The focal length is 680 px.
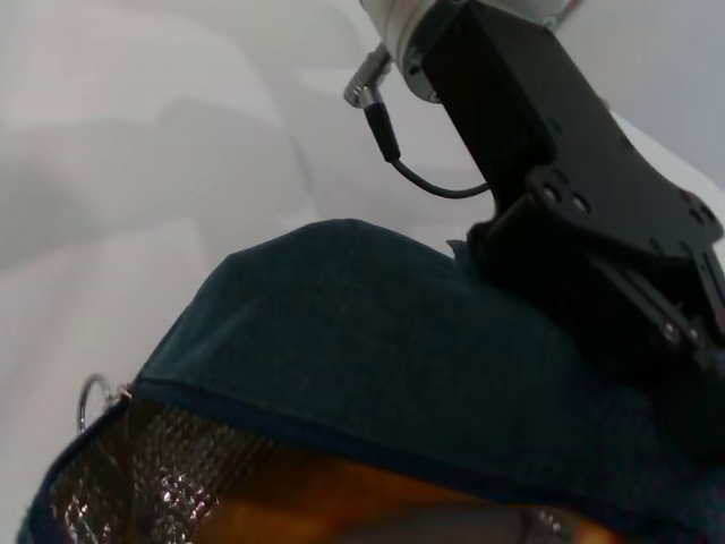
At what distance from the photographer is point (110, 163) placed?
1.252 ft

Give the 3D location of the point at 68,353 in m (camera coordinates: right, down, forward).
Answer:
(-0.142, 0.037, 0.325)

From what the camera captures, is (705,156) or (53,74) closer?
(53,74)

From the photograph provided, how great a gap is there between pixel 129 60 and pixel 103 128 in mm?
56

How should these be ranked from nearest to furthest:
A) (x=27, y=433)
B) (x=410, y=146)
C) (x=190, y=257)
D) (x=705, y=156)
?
(x=27, y=433) < (x=190, y=257) < (x=410, y=146) < (x=705, y=156)

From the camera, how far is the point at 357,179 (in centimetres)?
46.5

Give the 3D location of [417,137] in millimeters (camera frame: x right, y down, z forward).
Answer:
(35, -102, 511)

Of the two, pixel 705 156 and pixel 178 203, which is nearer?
pixel 178 203

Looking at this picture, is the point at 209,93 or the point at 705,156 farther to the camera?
the point at 705,156

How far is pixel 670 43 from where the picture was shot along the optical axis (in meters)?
0.830

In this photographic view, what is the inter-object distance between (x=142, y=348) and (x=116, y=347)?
12mm

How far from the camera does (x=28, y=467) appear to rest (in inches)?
11.62

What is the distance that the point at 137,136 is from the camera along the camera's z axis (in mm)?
398

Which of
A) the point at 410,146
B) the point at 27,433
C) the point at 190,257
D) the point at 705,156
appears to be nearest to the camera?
the point at 27,433

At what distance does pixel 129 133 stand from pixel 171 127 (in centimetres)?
2.6

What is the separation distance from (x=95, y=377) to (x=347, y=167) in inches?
8.81

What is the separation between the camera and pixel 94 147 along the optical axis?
15.01 inches

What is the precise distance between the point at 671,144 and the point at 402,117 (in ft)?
1.291

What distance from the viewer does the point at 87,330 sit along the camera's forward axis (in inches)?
13.10

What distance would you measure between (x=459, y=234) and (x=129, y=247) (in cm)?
22.8

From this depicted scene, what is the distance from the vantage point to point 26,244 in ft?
1.114

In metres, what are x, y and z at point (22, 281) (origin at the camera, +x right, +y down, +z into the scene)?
(-0.166, 0.003, 0.330)

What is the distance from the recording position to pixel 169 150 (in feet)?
1.325
